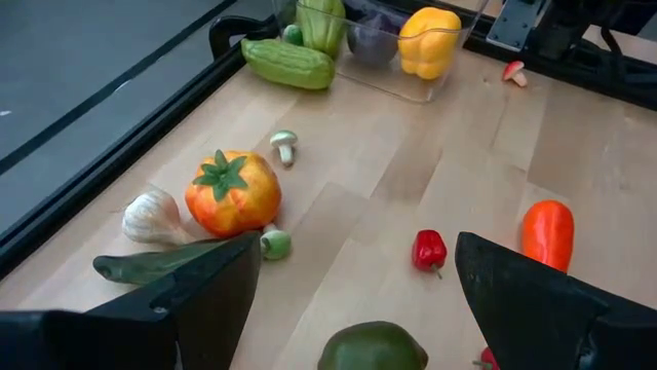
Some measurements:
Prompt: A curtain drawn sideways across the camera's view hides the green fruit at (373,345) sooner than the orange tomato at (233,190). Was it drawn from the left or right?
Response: Right.

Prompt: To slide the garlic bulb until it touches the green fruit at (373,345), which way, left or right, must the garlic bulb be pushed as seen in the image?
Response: Right.

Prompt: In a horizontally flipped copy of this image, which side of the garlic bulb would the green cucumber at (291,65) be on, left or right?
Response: Left.

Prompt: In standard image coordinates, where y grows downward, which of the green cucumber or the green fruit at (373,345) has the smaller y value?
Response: The green cucumber.

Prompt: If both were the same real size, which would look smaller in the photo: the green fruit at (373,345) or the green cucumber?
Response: The green cucumber.

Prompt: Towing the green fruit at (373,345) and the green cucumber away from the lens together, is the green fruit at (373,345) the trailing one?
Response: Yes.

